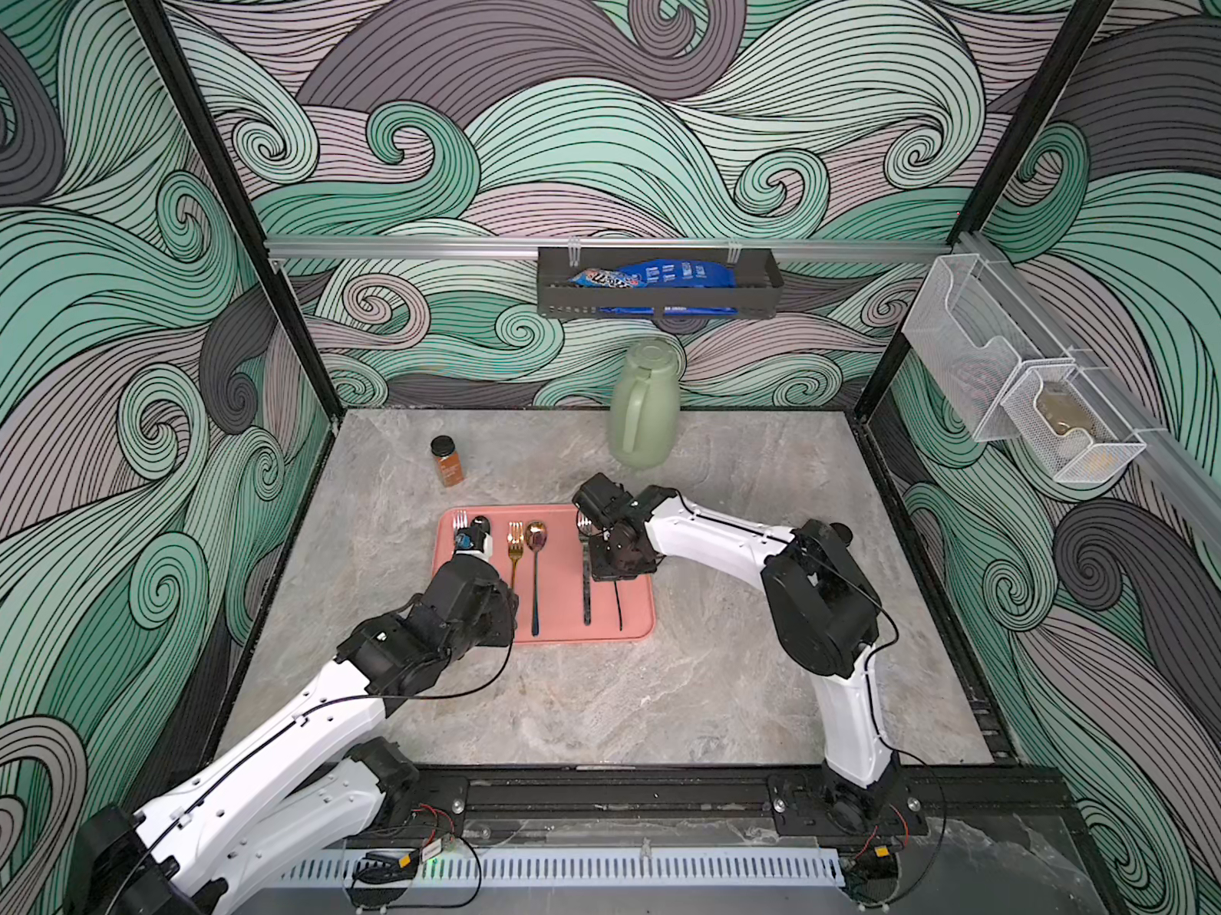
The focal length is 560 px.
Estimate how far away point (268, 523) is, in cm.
102.0
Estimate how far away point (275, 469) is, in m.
1.040
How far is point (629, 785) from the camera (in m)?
0.777
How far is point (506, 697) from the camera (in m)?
0.845
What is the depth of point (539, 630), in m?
0.905
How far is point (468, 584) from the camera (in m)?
0.578
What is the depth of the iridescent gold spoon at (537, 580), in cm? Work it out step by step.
Opposite edges: (537, 522), (537, 637)
True size ≈ 20.0 cm
Size in pixels = 637 − 522 = 115 px
Distance = focal length × true size / size in pixels = 560 × 20.0 / 115 = 97.4 cm
